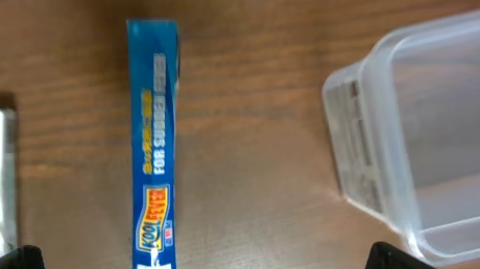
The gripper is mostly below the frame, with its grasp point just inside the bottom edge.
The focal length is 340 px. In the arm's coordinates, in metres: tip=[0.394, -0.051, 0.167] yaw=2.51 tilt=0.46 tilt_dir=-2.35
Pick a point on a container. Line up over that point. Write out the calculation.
Container: pixel (428, 102)
Spot straight below the gripper: (181, 182)
Error right in the picture: about 0.206 m
Error up in the picture: about 0.066 m
Picture right, in the arm's axes = (cos(yaw), sin(yaw)) = (cos(2.51), sin(2.51)) = (-0.807, 0.590)
Picture up, in the arm's axes = (-sin(yaw), cos(yaw)) = (-0.590, -0.807)
Move = error right * picture right + error up * picture up = 0.206 * (-0.807, 0.590) + 0.066 * (-0.590, -0.807) = (-0.205, 0.068) m
Target = tip + move = (0.394, -0.051) + (-0.205, 0.068) = (0.189, 0.017) m
Length of the move = sqrt((-0.205)^2 + 0.068^2) = 0.216 m
Lined up already (within 0.02 m)? 0.216 >= 0.02, so no
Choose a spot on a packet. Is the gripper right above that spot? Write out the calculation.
Packet: pixel (151, 34)
Spot straight below the gripper: (181, 182)
Error right in the picture: about -0.016 m
Error up in the picture: about 0.085 m
Picture right, in the arm's axes = (cos(yaw), sin(yaw)) = (cos(2.51), sin(2.51)) = (-0.807, 0.590)
Picture up, in the arm's axes = (-sin(yaw), cos(yaw)) = (-0.590, -0.807)
Move = error right * picture right + error up * picture up = -0.016 * (-0.807, 0.590) + 0.085 * (-0.590, -0.807) = (-0.037, -0.078) m
Target = tip + move = (0.394, -0.051) + (-0.037, -0.078) = (0.357, -0.129) m
Length of the move = sqrt((-0.037)^2 + (-0.078)^2) = 0.086 m
Lined up (within 0.02 m)? 0.086 >= 0.02, so no
